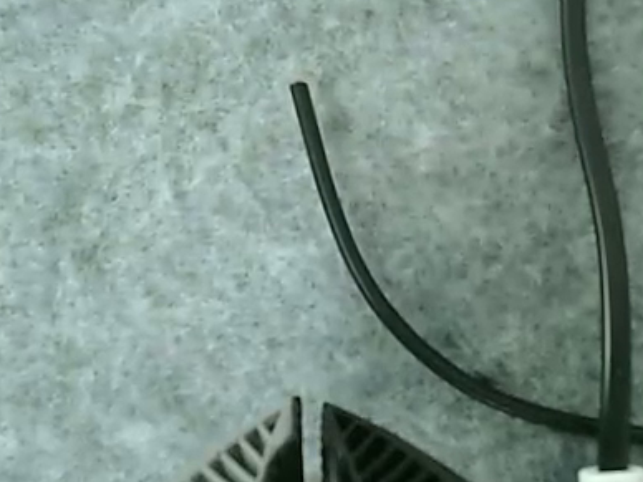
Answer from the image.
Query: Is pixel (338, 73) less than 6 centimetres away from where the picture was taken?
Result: No.
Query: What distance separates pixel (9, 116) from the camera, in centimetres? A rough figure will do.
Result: It's roughly 16 centimetres from the lens.
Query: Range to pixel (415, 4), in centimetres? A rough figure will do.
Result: Its depth is about 15 centimetres.
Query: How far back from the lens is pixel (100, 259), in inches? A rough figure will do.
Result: Around 6 inches.
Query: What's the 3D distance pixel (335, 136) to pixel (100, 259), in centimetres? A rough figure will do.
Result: It comes to 5 centimetres.
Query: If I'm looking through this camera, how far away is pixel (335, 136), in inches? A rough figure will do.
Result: Maybe 6 inches.
